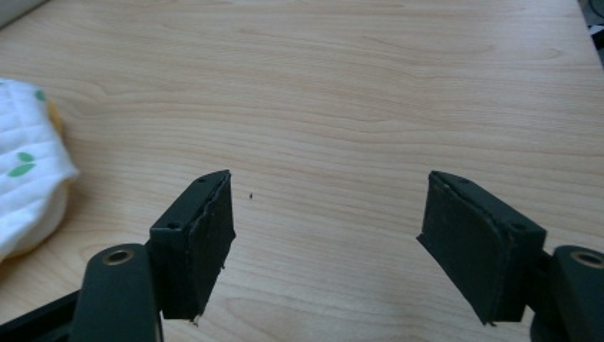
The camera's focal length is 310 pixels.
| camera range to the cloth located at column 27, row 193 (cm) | 15.4 |
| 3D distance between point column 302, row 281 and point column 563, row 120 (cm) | 17.3 |
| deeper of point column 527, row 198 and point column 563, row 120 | point column 563, row 120 |
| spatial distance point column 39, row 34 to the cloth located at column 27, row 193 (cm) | 28.4 |
